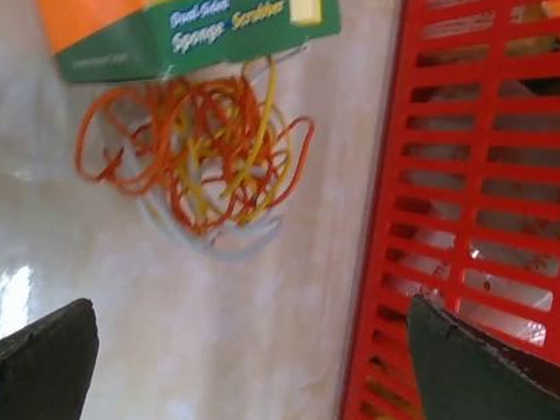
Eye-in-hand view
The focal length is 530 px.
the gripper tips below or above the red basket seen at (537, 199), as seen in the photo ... Below.
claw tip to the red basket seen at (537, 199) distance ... 15.0 centimeters.
